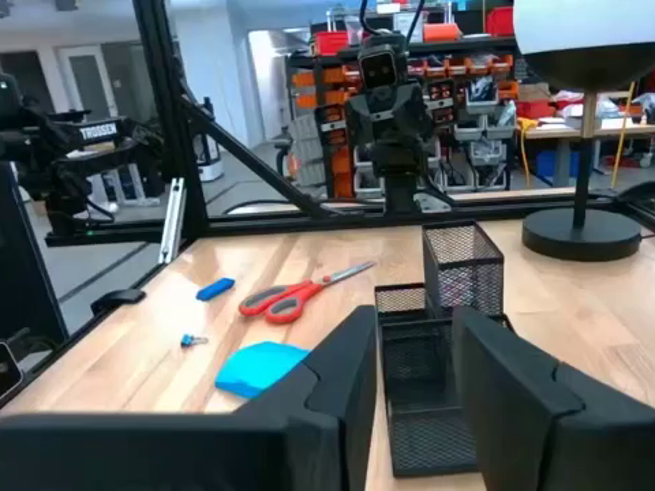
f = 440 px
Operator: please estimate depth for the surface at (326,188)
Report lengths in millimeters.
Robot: 2675 millimeters
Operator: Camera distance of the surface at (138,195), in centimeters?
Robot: 473.7 centimeters
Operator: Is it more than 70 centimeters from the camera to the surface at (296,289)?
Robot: No
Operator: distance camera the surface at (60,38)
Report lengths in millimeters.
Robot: 4536 millimeters
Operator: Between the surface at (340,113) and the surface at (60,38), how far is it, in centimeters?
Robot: 359.1 centimeters
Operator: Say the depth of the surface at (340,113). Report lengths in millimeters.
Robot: 2491 millimeters
